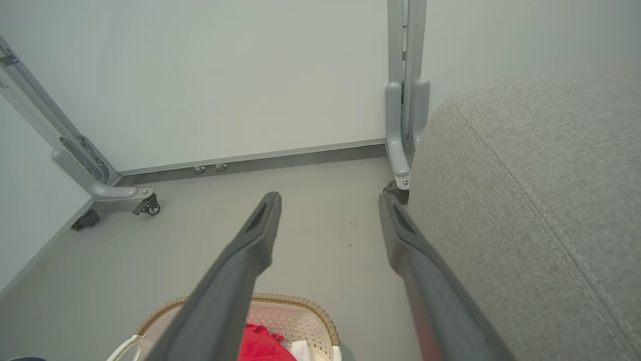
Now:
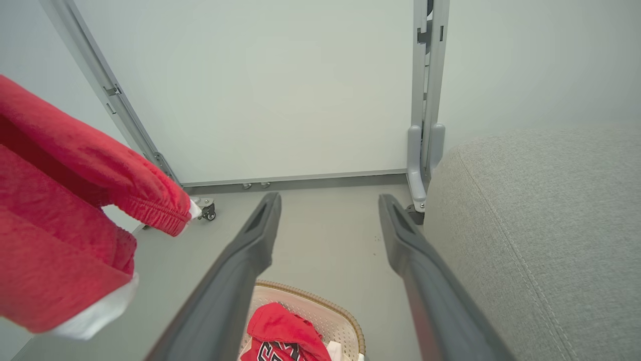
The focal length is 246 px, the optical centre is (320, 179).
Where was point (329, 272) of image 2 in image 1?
[295, 270]
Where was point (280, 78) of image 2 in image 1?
[217, 26]
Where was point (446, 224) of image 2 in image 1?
[443, 211]
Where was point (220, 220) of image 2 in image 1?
[166, 213]
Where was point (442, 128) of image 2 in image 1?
[427, 84]
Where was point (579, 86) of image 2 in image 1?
[590, 24]
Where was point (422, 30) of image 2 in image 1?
out of view
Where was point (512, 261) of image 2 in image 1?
[576, 287]
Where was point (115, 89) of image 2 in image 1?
[11, 57]
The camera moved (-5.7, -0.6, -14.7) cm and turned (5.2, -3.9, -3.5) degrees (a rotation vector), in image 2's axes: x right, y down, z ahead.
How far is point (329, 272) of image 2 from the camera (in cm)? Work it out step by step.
In image 1: (295, 270)
Lens distortion: small
Without the rotation = (295, 270) rotated by (-5.2, 3.9, 3.5) degrees = (305, 294)
Parallax in x = 305 - 329 = -24 px
Pixels from centre = 305 - 320 = -15 px
Depth = (focal length * move right - pixels from centre * move ahead) / parallax = (246 * (-5.7) - (-15) * (-14.7)) / (-24) = (-1402.2 - 220.5) / (-24) = -1622.7 / (-24) = 67.6 cm
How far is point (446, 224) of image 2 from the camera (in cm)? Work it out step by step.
In image 1: (443, 211)
Lens distortion: small
Without the rotation = (443, 211) rotated by (-5.2, 3.9, 3.5) degrees = (464, 244)
Parallax in y = 244 - 224 = 20 px
Pixels from centre = 244 - 179 = 65 px
Depth = (focal length * move down - pixels from centre * move ahead) / parallax = (246 * (-0.6) - 65 * (-14.7)) / 20 = (-147.6 - (-955.5)) / 20 = 807.9 / 20 = 40.4 cm
